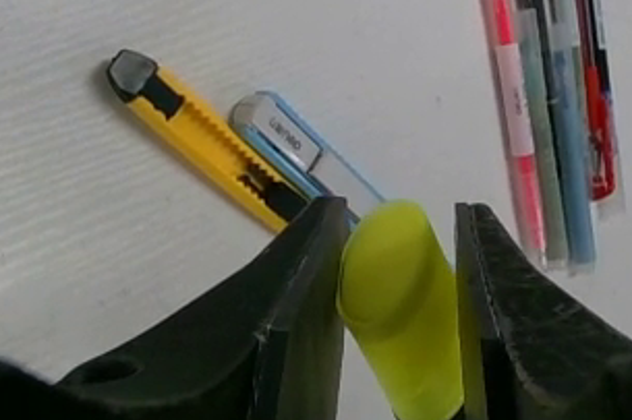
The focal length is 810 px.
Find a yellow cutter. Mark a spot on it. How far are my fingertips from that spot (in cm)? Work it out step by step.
Where the fingertips would meet: at (400, 216), depth ≈ 14.9 cm
Yellow cutter: at (175, 114), depth ≈ 23.4 cm
Ahead = object depth − fingertip depth = 23.4 − 14.9 = 8.5 cm
Right of the fingertips ≈ -6.9 cm
Down from the fingertips ≈ -2.0 cm
Distance = √(ahead² + right² + down²) = √(8.5² + (-6.9)² + (-2.0)²) = 11.1 cm
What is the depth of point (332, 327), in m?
0.13
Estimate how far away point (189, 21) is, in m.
0.24
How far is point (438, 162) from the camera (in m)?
0.32
